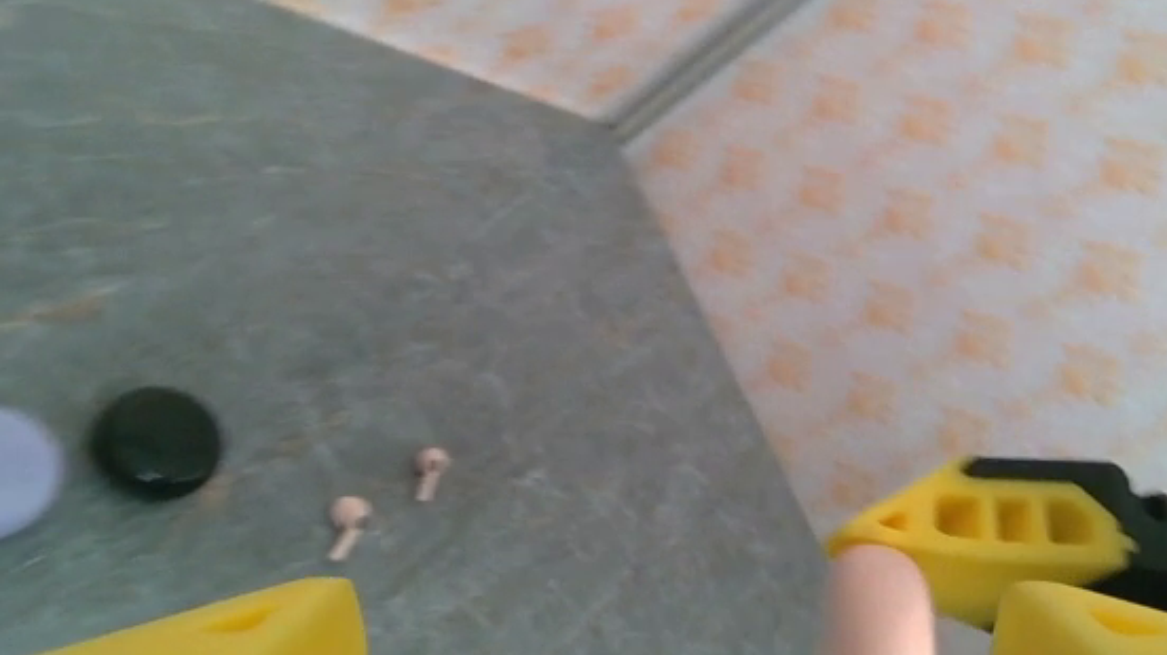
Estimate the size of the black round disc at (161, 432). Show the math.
Real span ~ 4.4 cm
Opposite edges: (134, 488), (181, 394)
Span in pixels = sqrt((181 - 134)**2 + (488 - 394)**2) = 105 px
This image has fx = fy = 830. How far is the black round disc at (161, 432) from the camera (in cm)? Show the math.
Distance = focal length * real span / span in pixels = 830 * 4.4 / 105 = 34.8 cm
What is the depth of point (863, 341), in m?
0.842
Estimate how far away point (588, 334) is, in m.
0.673
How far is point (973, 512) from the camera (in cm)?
19.2
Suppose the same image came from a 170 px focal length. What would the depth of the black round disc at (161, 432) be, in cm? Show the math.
Distance = focal length * real span / span in pixels = 170 * 4.4 / 105 = 7.1 cm
